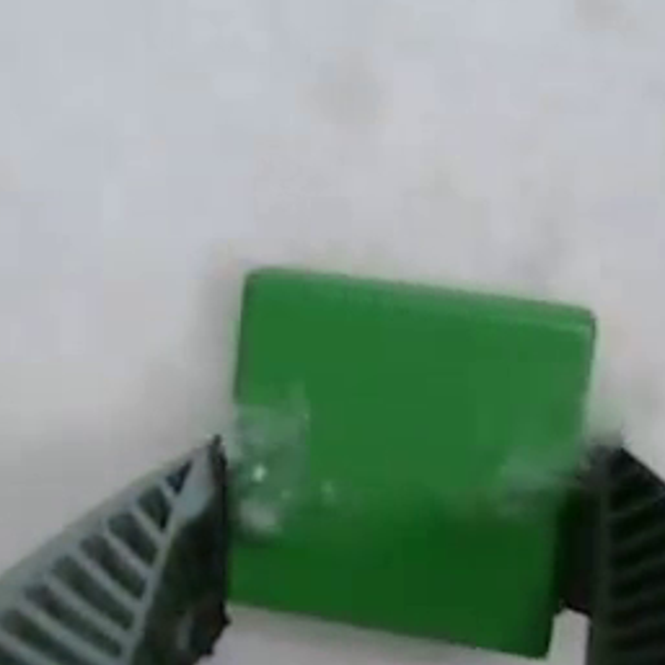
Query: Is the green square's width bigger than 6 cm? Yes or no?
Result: No
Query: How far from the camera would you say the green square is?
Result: Approximately 11 cm.
